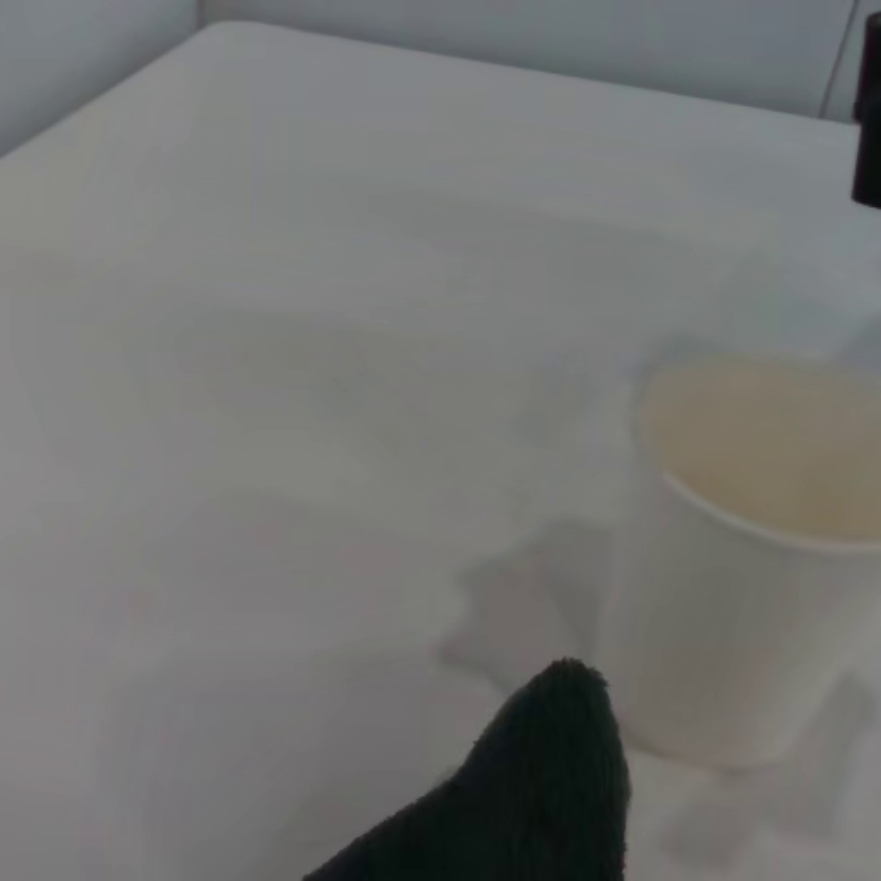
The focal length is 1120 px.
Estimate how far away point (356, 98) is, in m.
0.634
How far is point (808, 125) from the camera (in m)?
0.653
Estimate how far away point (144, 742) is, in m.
0.267
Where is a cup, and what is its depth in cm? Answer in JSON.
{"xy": [760, 553], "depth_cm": 22.3}
